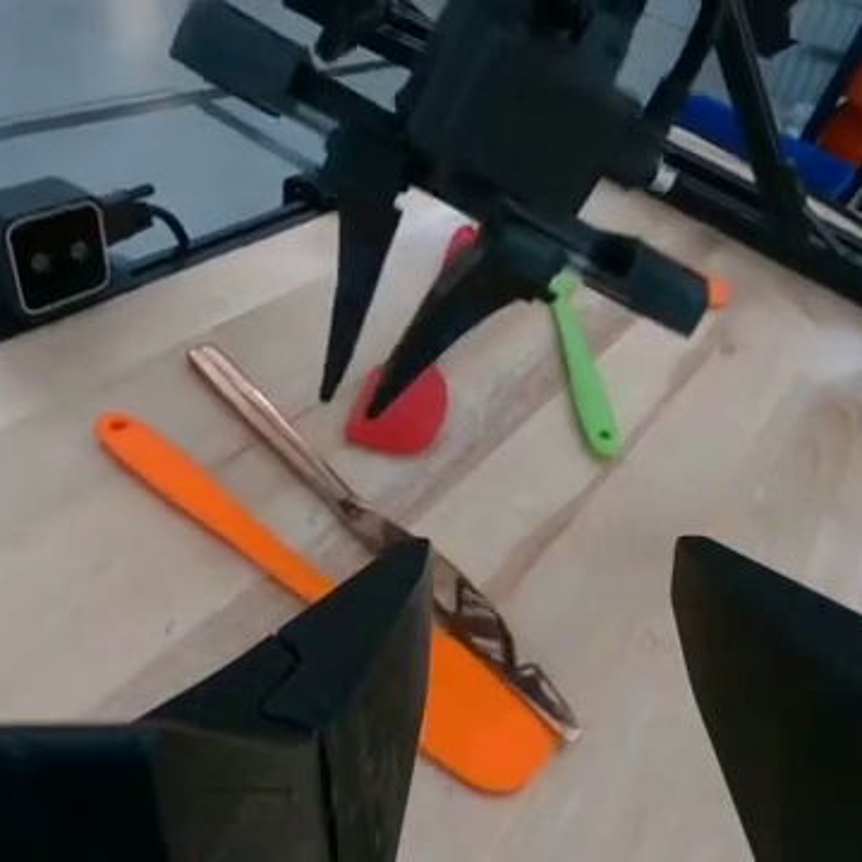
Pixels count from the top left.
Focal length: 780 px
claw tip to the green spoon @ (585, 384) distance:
29.8 cm.
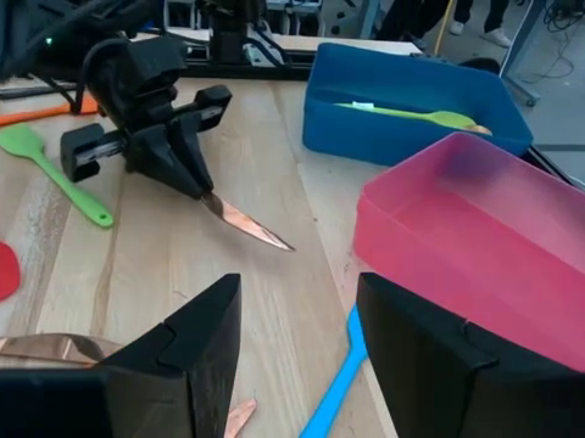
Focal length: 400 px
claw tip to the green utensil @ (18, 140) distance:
43.6 cm.
